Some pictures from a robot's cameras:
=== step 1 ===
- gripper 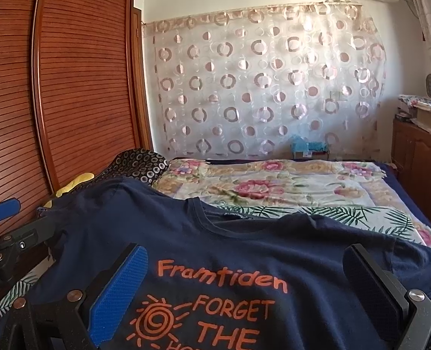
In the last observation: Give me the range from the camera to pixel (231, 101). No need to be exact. 204 centimeters
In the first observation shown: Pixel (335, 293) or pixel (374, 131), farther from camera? pixel (374, 131)
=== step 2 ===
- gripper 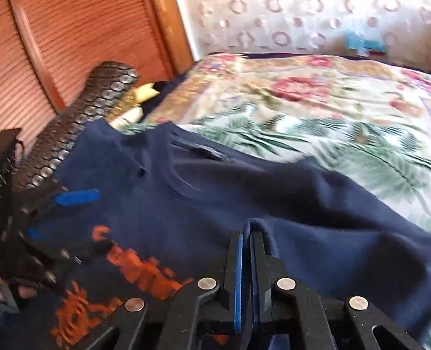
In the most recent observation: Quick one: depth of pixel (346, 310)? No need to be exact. 6 centimeters
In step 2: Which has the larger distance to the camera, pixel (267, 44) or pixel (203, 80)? pixel (267, 44)
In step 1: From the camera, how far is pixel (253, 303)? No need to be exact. 21 centimeters
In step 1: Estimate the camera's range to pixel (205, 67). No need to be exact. 200 centimeters
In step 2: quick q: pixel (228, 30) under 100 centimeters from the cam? nope
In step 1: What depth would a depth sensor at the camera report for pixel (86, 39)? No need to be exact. 88 centimeters
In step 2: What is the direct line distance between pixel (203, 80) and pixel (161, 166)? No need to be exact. 94 centimeters
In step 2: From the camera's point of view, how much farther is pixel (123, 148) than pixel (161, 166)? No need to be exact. 4 centimeters
